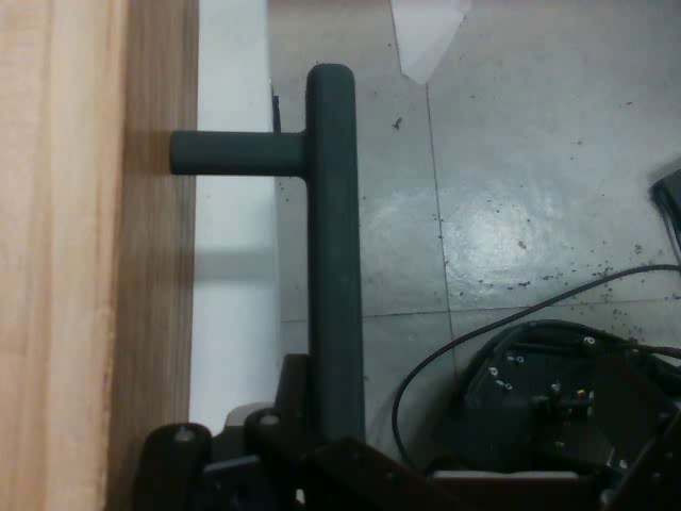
### How far does the camera sit from the spot at (594,348)?
(A) 46.8 centimetres
(B) 71.4 centimetres
(B)

### In the actual world, the spot at (660,82) is how far from the spot at (602,117)?
(A) 11.0 centimetres
(B) 18.7 centimetres
(C) 53.5 centimetres
(D) 31.6 centimetres
(A)

### Straight-line distance, the spot at (594,348) to the spot at (625,49)?
(A) 50.7 centimetres
(B) 28.6 centimetres
(A)

